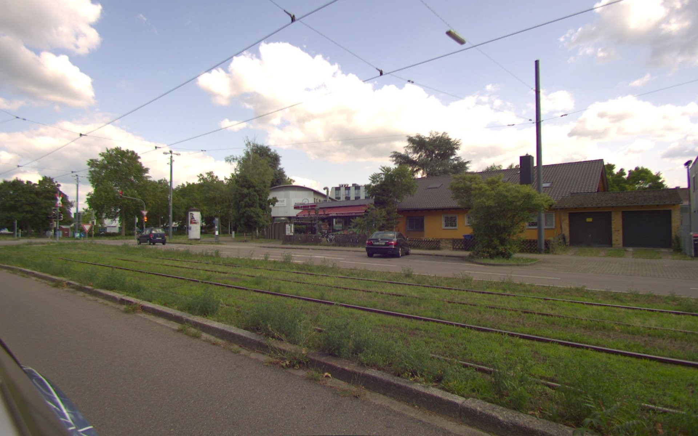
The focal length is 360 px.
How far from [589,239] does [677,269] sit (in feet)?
35.4

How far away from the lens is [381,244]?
19254mm

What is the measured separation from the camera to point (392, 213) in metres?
32.4

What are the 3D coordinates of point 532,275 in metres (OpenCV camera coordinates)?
(6.18, 1.89, 11.88)

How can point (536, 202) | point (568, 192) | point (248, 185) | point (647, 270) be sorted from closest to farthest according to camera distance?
point (647, 270) < point (536, 202) < point (568, 192) < point (248, 185)

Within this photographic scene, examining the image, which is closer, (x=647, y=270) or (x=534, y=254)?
(x=647, y=270)

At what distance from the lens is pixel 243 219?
4397 centimetres

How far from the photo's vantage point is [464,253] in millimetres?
23190

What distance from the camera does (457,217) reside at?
1282 inches

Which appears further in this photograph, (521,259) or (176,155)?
(176,155)

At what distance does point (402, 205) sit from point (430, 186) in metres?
5.21

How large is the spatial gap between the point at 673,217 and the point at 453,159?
4268 cm

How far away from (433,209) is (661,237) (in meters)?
15.6

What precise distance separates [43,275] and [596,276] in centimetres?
1702

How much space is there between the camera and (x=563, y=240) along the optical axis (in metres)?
23.9

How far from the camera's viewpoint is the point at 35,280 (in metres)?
10.1

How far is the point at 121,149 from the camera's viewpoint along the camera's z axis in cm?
7660

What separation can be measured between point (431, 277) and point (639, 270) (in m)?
9.12

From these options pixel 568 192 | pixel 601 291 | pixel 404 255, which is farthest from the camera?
pixel 568 192

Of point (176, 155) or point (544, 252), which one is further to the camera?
point (176, 155)

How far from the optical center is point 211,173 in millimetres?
71425

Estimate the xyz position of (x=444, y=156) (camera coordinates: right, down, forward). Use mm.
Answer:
(16994, -9865, 61128)

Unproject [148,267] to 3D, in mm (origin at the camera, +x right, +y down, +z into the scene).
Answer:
(-7615, 1945, 14174)
